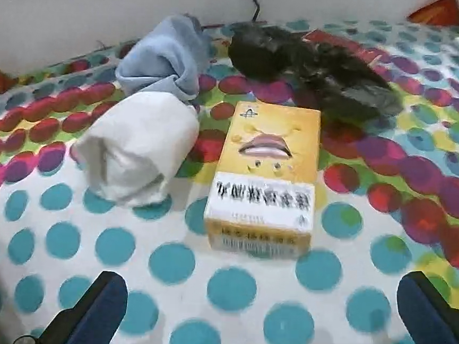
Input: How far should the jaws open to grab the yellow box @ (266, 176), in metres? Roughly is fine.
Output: I'd estimate 0.05 m.
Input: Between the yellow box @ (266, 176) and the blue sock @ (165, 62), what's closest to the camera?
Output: Looks like the yellow box.
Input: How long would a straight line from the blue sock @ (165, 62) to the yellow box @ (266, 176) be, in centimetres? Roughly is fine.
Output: 10 cm or so.
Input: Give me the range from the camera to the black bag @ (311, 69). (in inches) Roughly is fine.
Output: 8 in, roughly.
